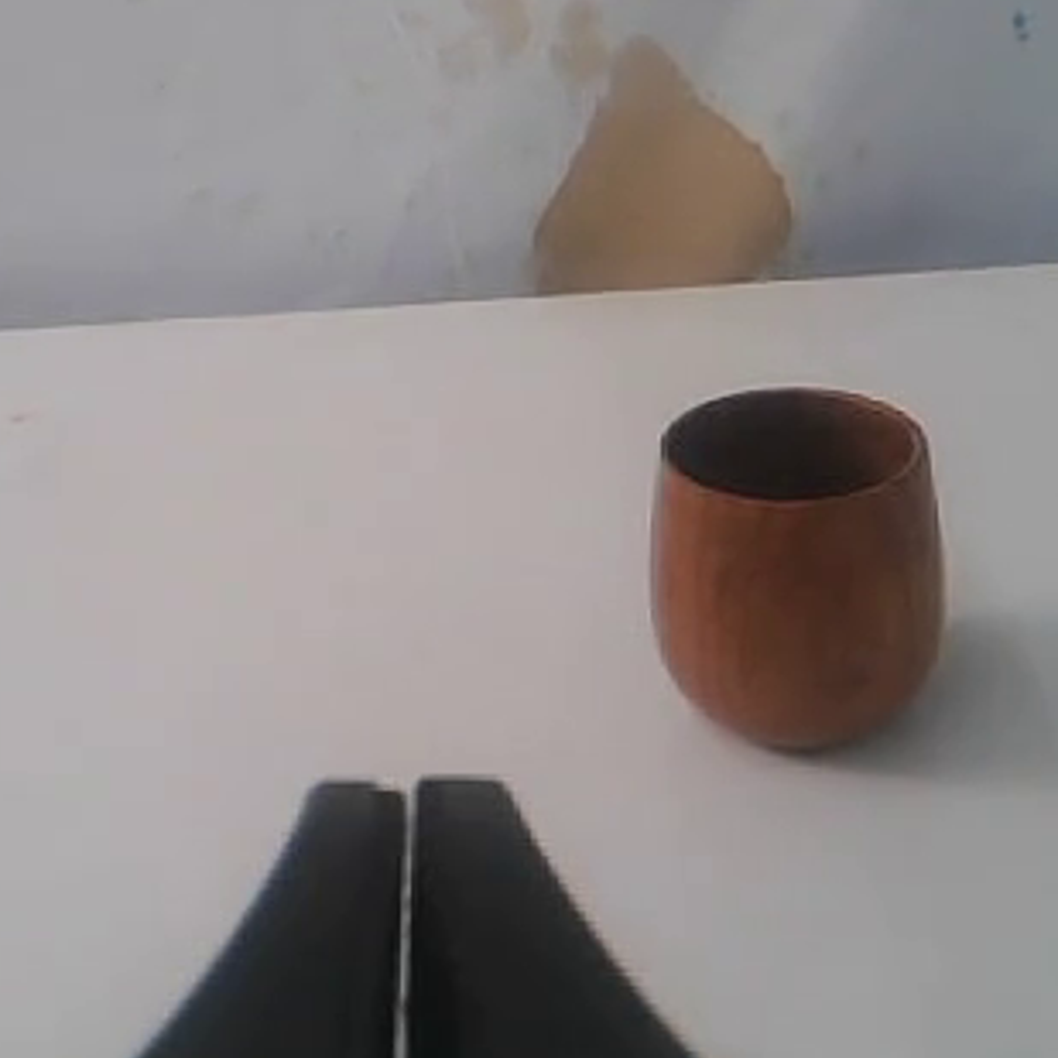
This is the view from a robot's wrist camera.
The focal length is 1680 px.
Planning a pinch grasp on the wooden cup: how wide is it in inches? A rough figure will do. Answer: That'd be about 3in.
